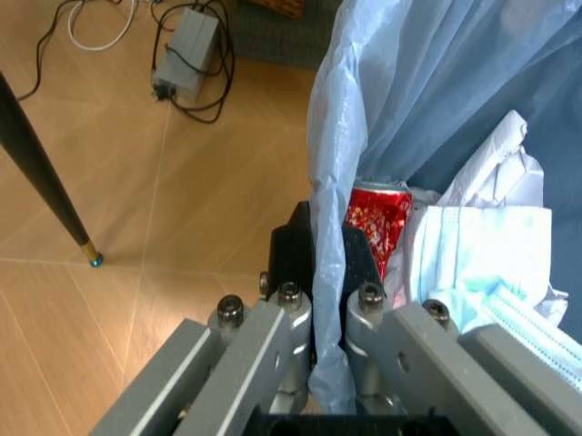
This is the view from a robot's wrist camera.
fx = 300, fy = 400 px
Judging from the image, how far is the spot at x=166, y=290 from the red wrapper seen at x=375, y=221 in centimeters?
73.0 cm
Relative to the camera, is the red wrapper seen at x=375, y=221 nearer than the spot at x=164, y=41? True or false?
True
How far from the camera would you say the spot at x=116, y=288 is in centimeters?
77.5 cm
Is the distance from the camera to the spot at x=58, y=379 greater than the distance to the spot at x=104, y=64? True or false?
False
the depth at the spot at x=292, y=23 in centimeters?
99.7 cm
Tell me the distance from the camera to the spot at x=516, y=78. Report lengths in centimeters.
15.9 cm
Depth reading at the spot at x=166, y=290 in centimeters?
79.2 cm
